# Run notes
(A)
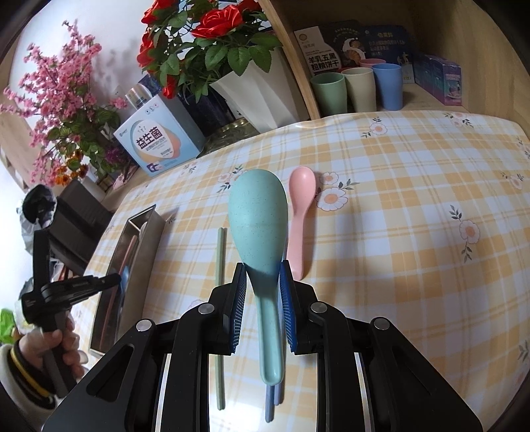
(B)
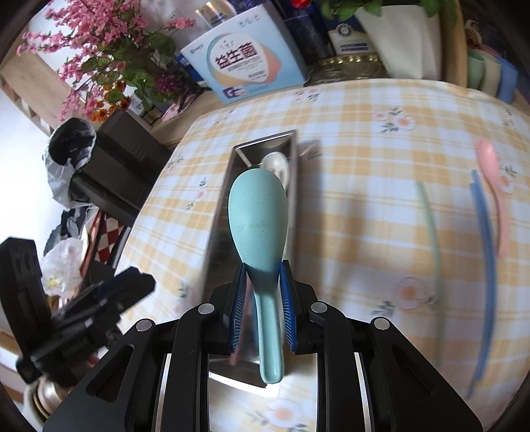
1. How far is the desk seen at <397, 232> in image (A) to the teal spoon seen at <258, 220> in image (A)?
154 millimetres
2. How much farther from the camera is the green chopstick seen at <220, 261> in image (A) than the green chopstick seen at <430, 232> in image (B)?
101 millimetres
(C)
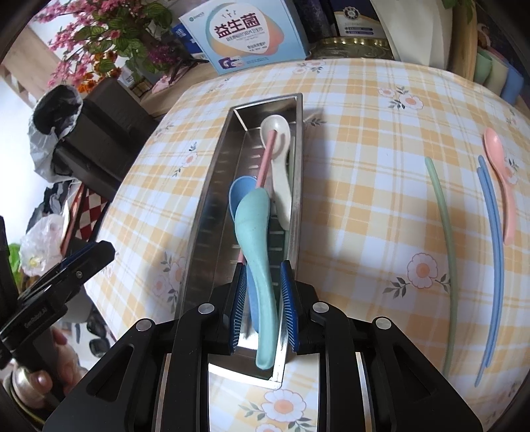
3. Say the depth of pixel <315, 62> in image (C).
305 millimetres
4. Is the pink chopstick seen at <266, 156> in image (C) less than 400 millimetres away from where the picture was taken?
yes
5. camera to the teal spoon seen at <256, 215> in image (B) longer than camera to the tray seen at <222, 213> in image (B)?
no
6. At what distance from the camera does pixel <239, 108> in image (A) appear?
389 millimetres
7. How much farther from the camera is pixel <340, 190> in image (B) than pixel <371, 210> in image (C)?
55 millimetres
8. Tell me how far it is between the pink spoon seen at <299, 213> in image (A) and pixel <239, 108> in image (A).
295 millimetres
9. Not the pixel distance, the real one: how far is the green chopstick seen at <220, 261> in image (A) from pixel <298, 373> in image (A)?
163 millimetres
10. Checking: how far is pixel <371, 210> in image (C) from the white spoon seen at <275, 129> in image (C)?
142 millimetres
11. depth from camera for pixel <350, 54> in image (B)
403 millimetres
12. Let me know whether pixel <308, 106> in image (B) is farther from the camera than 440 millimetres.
no
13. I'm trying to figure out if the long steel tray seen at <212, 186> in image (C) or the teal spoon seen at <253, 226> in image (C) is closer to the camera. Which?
the teal spoon
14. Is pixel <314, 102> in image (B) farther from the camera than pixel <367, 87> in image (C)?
yes
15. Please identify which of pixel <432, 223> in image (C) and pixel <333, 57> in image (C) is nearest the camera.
pixel <432, 223> in image (C)
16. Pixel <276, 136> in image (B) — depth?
257 millimetres
